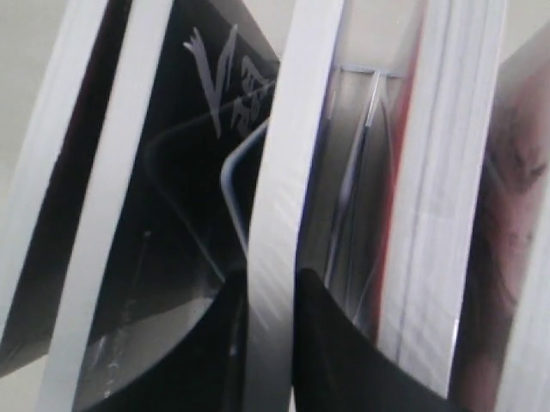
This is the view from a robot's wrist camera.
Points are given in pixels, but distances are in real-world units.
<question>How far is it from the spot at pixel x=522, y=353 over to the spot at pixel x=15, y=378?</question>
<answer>38.8cm</answer>
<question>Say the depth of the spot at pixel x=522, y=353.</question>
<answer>8.7cm</answer>
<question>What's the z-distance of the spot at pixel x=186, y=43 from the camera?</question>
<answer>12.2cm</answer>
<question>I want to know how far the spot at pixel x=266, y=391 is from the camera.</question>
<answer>9.2cm</answer>
